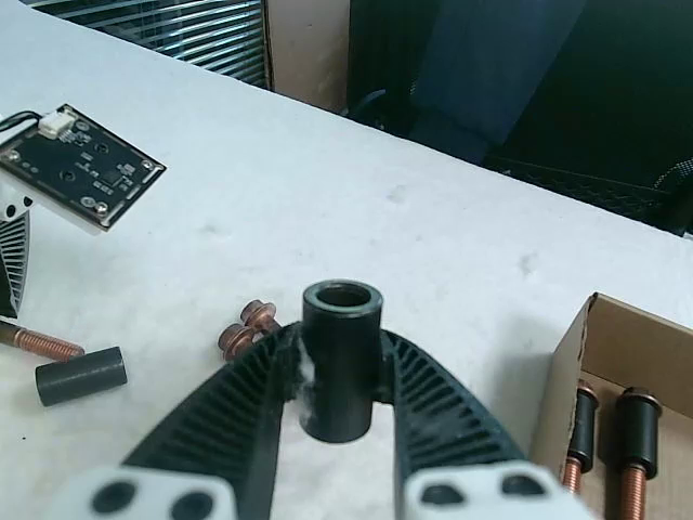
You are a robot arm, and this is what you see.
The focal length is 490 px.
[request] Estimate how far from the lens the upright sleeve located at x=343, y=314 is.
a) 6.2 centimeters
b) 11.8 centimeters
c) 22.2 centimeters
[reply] b) 11.8 centimeters
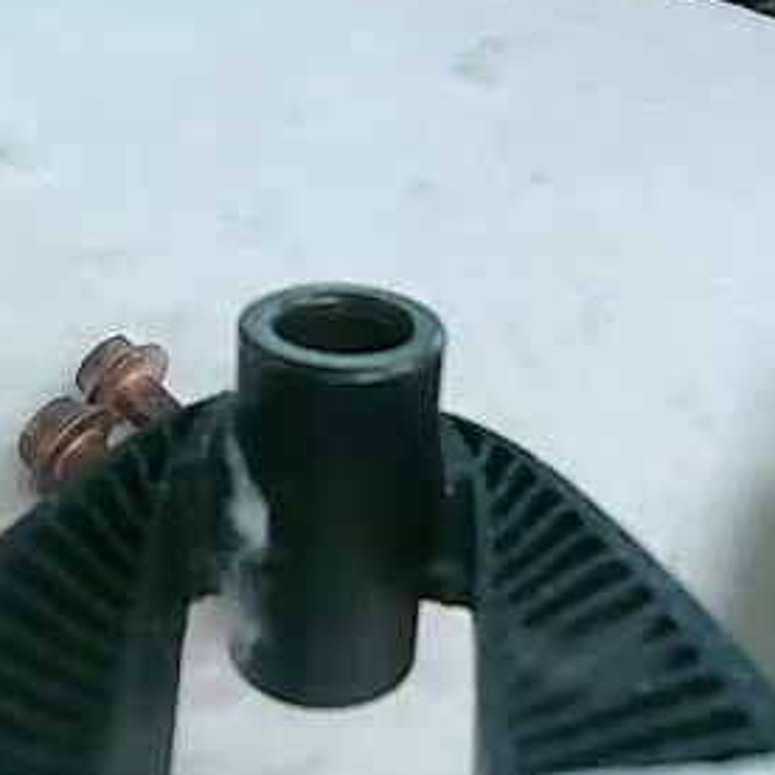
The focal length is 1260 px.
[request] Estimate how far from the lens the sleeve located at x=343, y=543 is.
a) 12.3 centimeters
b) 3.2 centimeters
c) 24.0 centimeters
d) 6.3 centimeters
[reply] a) 12.3 centimeters
